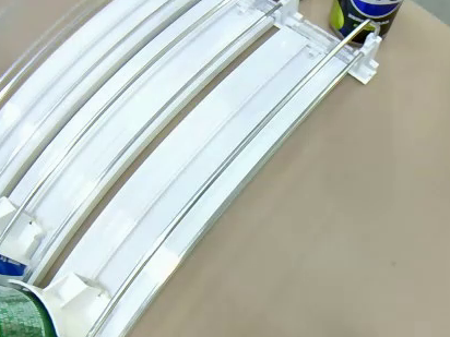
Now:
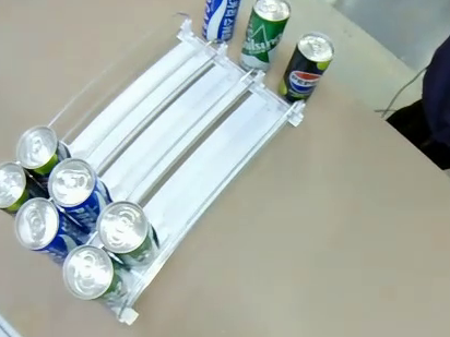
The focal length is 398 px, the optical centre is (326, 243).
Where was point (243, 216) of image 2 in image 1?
[266, 262]
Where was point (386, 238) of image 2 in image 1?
out of view
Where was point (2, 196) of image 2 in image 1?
out of view
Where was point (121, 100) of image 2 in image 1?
[53, 62]
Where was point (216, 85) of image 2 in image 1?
[214, 20]
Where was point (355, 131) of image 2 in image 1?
out of view
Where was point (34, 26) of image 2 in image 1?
out of view
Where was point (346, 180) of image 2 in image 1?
out of view
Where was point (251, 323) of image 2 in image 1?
out of view
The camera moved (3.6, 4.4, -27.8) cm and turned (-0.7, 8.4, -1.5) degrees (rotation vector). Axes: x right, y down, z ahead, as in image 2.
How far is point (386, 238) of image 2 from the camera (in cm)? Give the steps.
Match in image 1: out of view, so can't triangulate
Depth by eye ~ 59.1 cm
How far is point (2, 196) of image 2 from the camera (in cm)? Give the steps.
Match in image 1: out of view, so can't triangulate
Depth by eye ~ 31.8 cm
